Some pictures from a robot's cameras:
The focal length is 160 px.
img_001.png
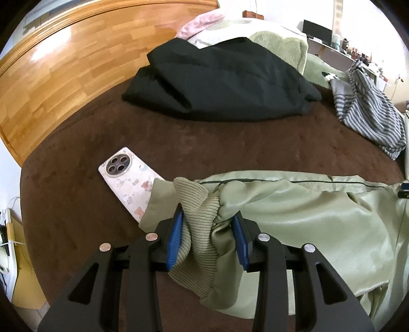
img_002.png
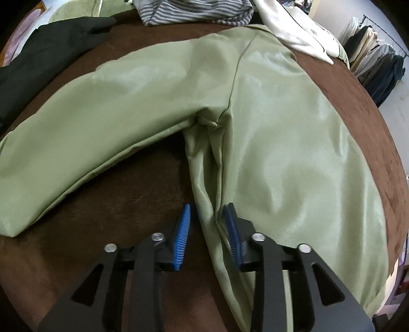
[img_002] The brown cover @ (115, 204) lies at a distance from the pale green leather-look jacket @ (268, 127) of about 0.170 m.
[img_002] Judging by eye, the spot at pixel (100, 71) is 0.134 m from the camera.
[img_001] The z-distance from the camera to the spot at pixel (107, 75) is 0.476 m.
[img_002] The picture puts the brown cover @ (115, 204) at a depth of 0.122 m.
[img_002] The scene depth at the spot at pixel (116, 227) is 0.115 m.
